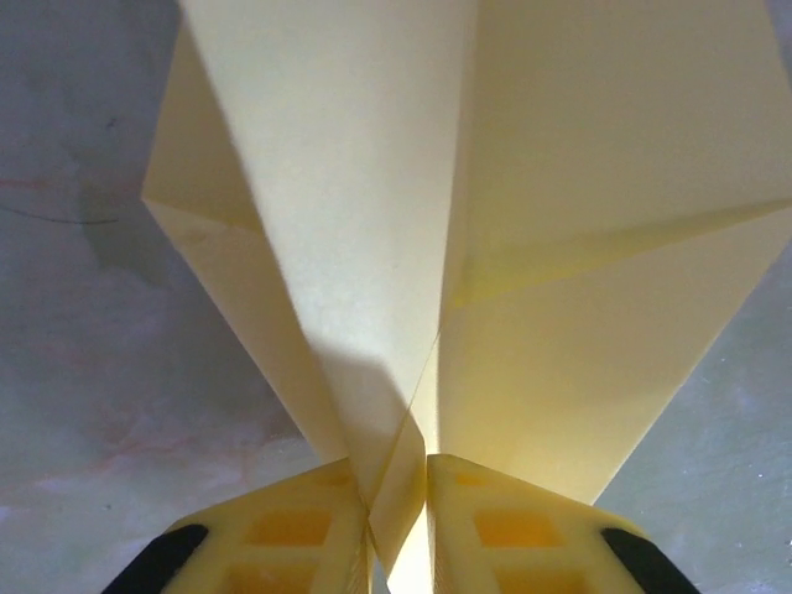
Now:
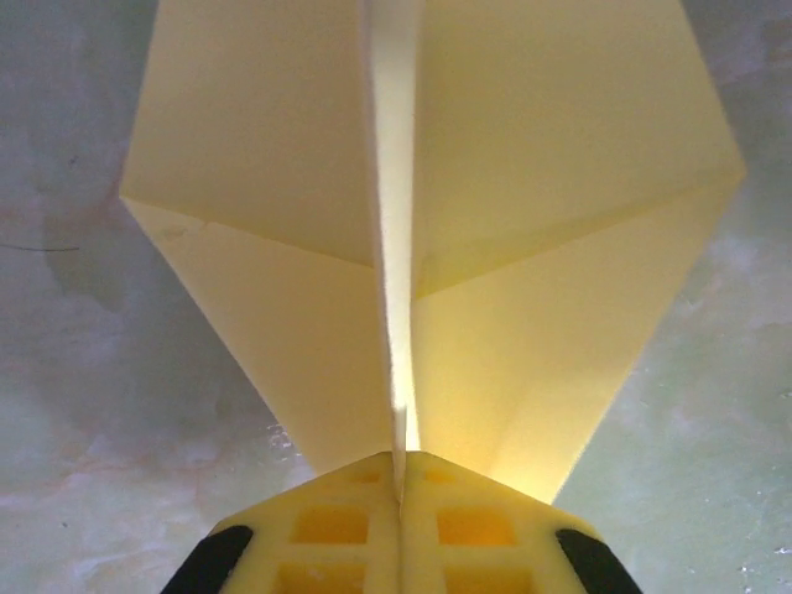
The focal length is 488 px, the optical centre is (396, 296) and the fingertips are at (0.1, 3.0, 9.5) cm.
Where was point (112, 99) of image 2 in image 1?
[151, 55]
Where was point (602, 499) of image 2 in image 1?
[652, 476]
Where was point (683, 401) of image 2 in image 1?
[745, 376]
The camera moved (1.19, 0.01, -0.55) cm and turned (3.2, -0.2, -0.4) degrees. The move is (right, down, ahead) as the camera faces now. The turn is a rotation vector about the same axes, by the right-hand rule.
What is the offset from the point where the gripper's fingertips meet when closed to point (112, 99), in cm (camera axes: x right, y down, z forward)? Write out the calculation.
Same point in image 1: (151, 55)
Lens distortion: small
With the camera's turn undone = (151, 55) rotated by (-3.2, 0.2, 0.4) degrees = (161, 87)
Disparity in x = 161 - 112 = 49 px
Pixels from centre = 161 - 396 = -235 px
Depth = (focal length * move right - pixels from centre * move ahead) / disparity = (488 * 1.19 - (-235) * (-0.55)) / 49 = (580.72 - 129.25) / 49 = 451.47 / 49 = 9.2 cm
Right of the camera = (x - centre x) * depth / focal length = (112 - 396) * 9.2 / 488 = -5.4 cm
Down from the camera = (y - centre y) * depth / focal length = (99 - 296) * 9.2 / 488 = -3.7 cm
Offset = (right, down, depth) - fingertips = (-5.4, -3.7, 9.2) - (0.1, 3.0, 9.5) = (-5.5, -6.7, -0.3) cm
Between the fingers? no
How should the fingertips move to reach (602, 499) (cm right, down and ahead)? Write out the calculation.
Same point in image 1: (652, 476)
Lens distortion: small
With the camera's turn undone = (652, 476) rotated by (-3.2, 0.2, 0.4) degrees = (659, 510)
Disparity in x = 659 - 602 = 57 px
Pixels from centre = 659 - 396 = 263 px
Depth = (focal length * move right - pixels from centre * move ahead) / disparity = (488 * 1.19 - 263 * (-0.55)) / 57 = (580.72 - (-144.65)) / 57 = 725.37 / 57 = 12.7 cm
Right of the camera = (x - centre x) * depth / focal length = (602 - 396) * 12.7 / 488 = 5.4 cm
Down from the camera = (y - centre y) * depth / focal length = (499 - 296) * 12.7 / 488 = 5.3 cm
Offset = (right, down, depth) - fingertips = (5.4, 5.3, 12.7) - (0.1, 3.0, 9.5) = (5.3, 2.3, 3.2) cm
Between the fingers? no
